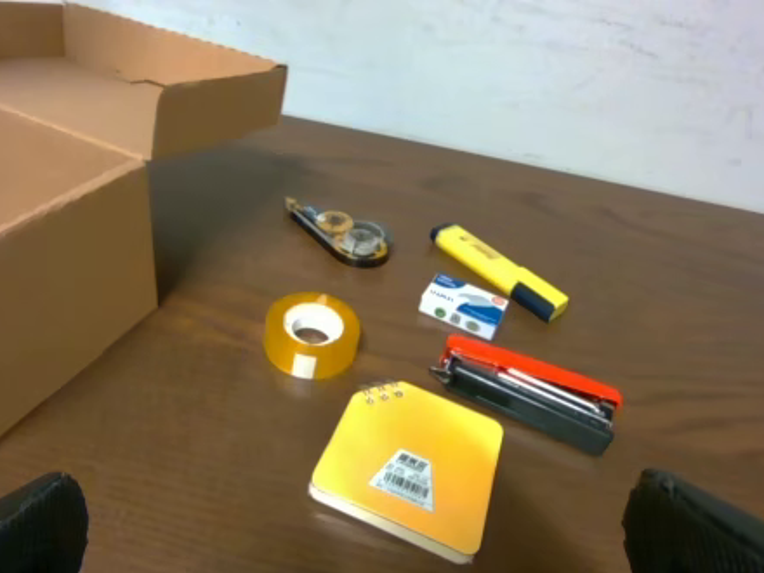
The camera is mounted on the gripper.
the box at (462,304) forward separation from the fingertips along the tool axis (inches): 10
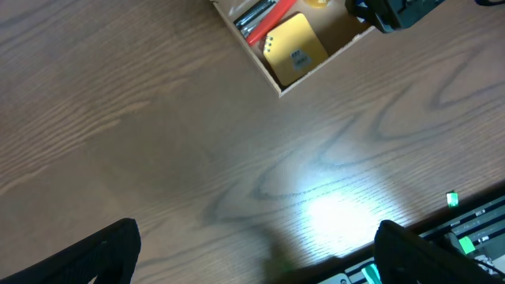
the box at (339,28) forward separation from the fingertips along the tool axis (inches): 13
